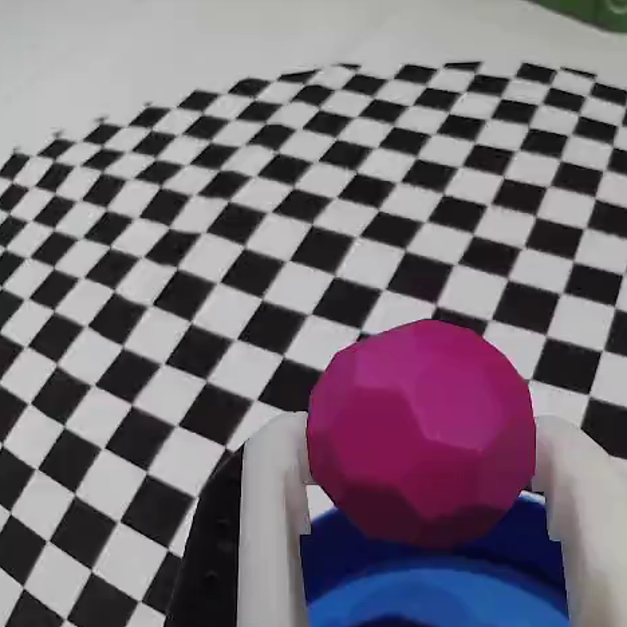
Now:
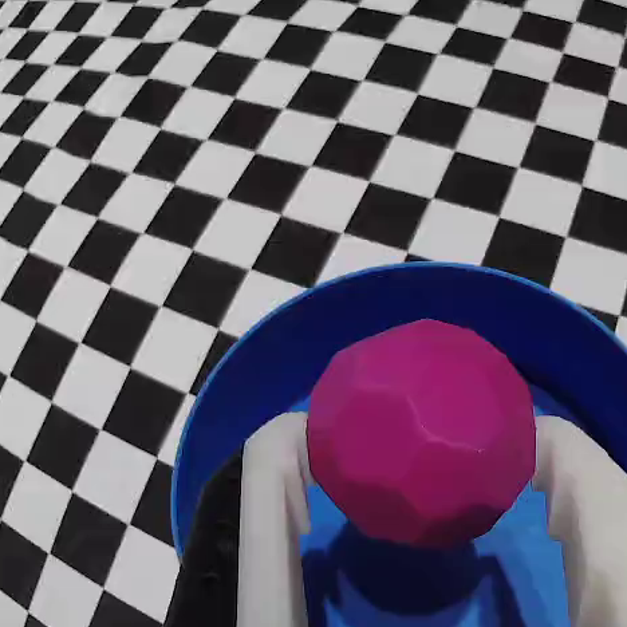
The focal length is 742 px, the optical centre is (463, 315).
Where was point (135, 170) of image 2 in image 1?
[168, 363]
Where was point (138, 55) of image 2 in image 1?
[167, 242]
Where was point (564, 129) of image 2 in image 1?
[574, 341]
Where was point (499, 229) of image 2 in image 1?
hidden
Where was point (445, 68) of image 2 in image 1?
[462, 280]
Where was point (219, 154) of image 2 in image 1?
[249, 356]
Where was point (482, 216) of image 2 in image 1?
hidden
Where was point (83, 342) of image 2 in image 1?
[122, 522]
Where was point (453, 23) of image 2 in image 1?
[470, 231]
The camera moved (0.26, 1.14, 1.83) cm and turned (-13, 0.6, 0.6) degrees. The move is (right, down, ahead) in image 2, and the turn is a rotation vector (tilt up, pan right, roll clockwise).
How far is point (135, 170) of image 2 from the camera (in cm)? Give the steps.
Match in image 1: (168, 363)
Lens distortion: too large to triangulate
Depth ≈ 21.6 cm
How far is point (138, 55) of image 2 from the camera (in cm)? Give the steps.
Match in image 1: (167, 242)
Lens distortion: too large to triangulate
Depth ≈ 24.3 cm
